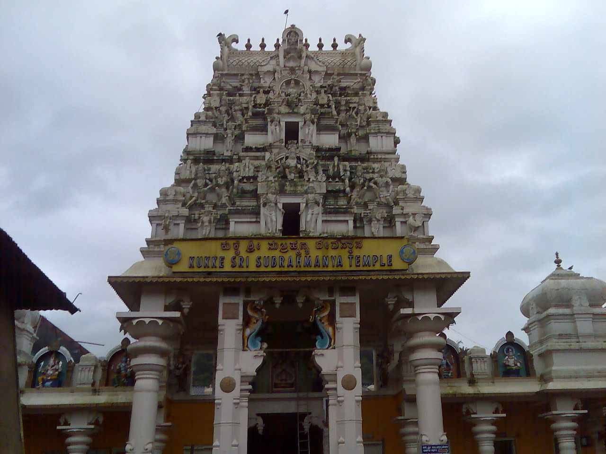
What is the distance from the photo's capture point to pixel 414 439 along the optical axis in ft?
62.8

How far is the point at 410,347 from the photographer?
17578mm

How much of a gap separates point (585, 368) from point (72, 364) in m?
18.3

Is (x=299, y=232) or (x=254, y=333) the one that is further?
(x=299, y=232)

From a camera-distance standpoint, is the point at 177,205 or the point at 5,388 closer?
the point at 5,388

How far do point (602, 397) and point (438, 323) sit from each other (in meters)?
7.88

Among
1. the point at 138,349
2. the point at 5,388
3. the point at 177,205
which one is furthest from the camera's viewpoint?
the point at 177,205

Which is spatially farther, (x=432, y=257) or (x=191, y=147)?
(x=191, y=147)

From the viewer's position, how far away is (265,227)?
19.9 metres

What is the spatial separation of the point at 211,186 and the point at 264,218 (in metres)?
2.66

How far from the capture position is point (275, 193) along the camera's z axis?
2025 cm

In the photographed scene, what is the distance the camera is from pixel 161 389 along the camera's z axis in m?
19.3

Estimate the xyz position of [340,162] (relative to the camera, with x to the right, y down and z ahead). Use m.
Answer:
(1.45, -2.52, 22.33)

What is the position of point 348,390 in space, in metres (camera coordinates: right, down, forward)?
(1.34, 4.79, 16.75)

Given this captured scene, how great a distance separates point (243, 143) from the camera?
2330 cm

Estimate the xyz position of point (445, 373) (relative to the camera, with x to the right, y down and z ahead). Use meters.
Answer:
(5.19, 5.35, 20.86)

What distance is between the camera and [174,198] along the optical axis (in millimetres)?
20531

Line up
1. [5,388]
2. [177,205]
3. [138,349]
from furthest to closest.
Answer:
[177,205], [138,349], [5,388]

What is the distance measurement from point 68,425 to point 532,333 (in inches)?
676

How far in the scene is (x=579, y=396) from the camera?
19.8m

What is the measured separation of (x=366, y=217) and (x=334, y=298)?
3.88 metres

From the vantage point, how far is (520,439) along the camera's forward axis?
20.8 meters

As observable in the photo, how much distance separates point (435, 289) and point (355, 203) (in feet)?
15.1
